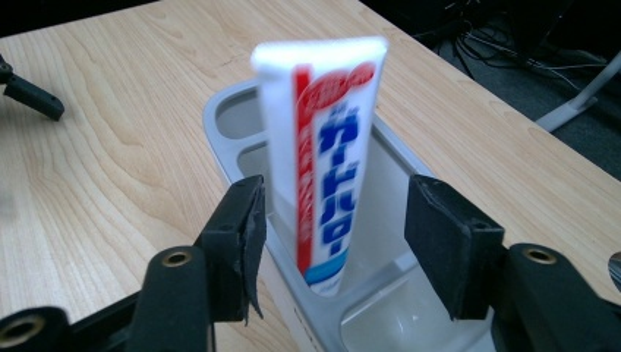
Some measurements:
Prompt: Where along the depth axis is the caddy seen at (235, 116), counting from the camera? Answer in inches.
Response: 6.4

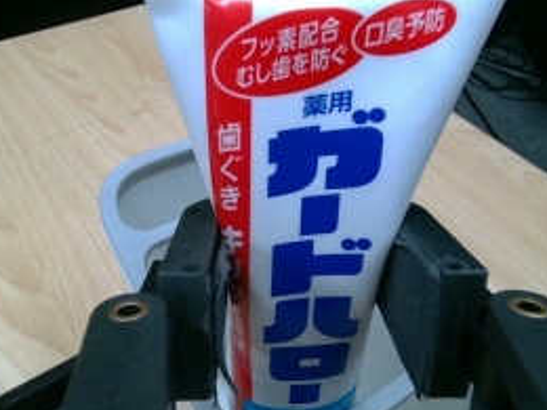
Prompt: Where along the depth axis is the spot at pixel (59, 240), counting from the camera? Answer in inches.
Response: 10.9

